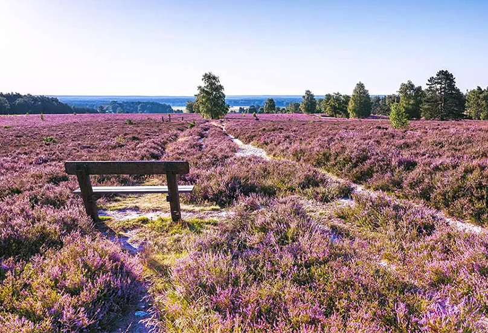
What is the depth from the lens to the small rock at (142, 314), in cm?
275.4
